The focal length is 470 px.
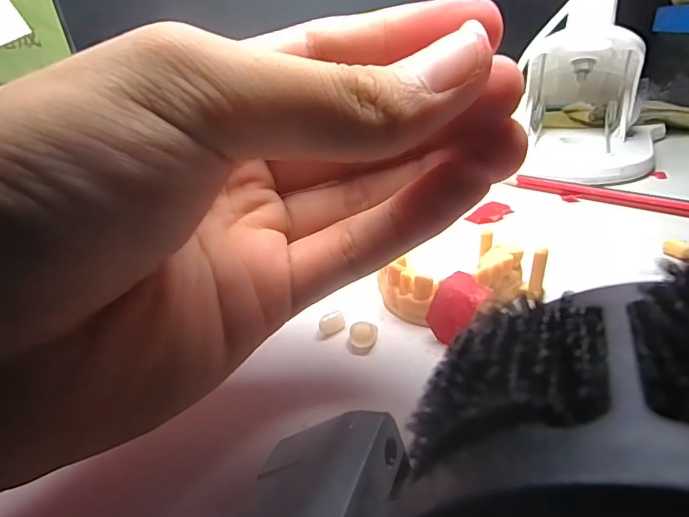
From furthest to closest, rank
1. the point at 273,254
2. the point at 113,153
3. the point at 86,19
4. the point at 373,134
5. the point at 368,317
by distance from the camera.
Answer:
the point at 86,19 → the point at 368,317 → the point at 273,254 → the point at 373,134 → the point at 113,153

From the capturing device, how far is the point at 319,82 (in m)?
0.092

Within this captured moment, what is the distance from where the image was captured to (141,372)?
0.306ft

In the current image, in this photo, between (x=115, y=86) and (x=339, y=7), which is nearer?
(x=115, y=86)

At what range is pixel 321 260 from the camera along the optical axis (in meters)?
0.124

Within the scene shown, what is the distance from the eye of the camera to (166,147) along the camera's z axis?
0.076 meters

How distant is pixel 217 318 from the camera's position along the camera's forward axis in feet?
0.360

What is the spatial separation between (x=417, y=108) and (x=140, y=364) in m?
0.076

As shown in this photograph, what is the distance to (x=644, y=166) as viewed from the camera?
0.279m

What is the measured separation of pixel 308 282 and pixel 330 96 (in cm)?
5.0

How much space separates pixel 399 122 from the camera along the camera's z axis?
9.7 centimetres

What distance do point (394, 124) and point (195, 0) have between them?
474 mm

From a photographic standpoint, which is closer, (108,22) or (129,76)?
(129,76)

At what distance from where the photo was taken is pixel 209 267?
0.114 m

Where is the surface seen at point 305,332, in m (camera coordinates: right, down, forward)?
(-0.014, 0.027, 0.167)

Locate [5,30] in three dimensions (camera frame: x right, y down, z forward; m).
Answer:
(-0.190, -0.127, 0.271)

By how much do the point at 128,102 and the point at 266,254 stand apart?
0.054 m

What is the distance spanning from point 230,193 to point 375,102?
0.173ft

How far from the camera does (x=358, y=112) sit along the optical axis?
0.094 m

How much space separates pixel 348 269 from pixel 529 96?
0.261 m

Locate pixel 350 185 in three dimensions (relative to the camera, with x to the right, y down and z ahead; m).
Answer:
(0.002, -0.021, 0.138)

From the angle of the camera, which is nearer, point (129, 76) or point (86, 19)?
point (129, 76)

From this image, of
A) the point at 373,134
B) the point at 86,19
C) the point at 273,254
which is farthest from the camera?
the point at 86,19
